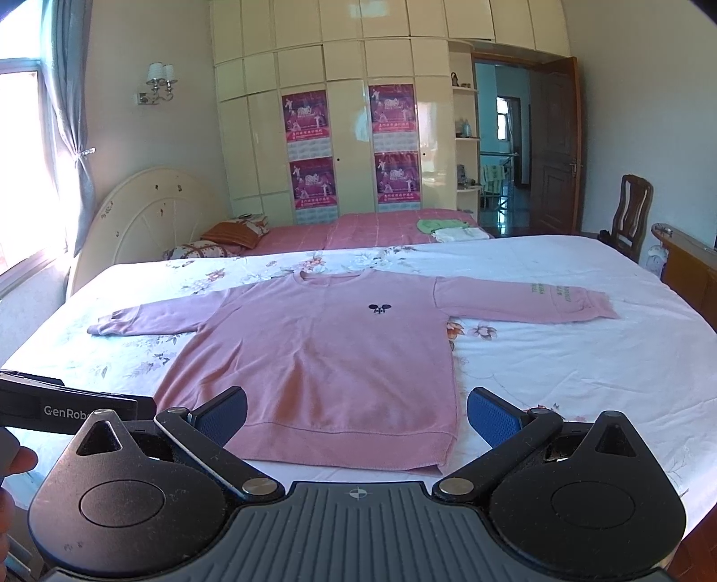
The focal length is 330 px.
Of the spot at pixel column 624, row 389 and the spot at pixel column 125, row 169, the more remote from the camera is the spot at pixel column 125, row 169.
Along the camera's viewing axis, the spot at pixel column 602, row 104 is 1.9 meters out.
Checking the spot at pixel column 589, row 130 against the spot at pixel column 320, row 331, the farther from the camera turns out to be the spot at pixel column 589, row 130.
Seen from the camera, of the spot at pixel column 548, row 107 and the spot at pixel column 177, row 109 the further one is the spot at pixel column 548, row 107.
The distance of the spot at pixel column 589, row 130 from the spot at pixel column 320, row 331 is about 3.2 meters.
Between the spot at pixel column 177, row 109 and the spot at pixel column 602, row 104, the distance is 3.4 meters.
